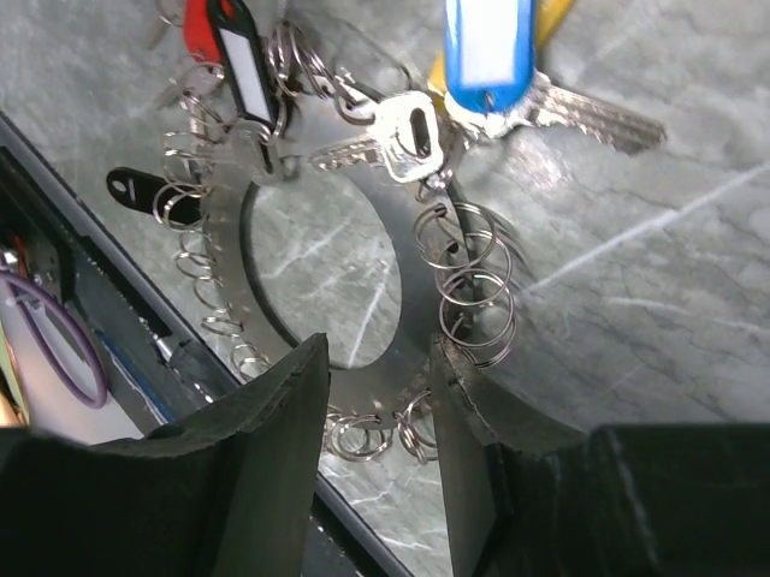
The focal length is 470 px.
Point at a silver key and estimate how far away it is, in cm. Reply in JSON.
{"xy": [400, 143], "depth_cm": 14.1}
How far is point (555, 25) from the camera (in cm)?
11.0
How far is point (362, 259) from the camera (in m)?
0.172
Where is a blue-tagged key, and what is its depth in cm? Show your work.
Location: (490, 33)
Endpoints: (445, 56), (534, 56)
Apparent span = 534 − 445 = 89 px
Actual span ≈ 2.2 cm
Depth = focal length × actual span ÷ apparent span = 470 × 2.2 ÷ 89 = 11.6 cm
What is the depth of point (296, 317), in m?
0.208
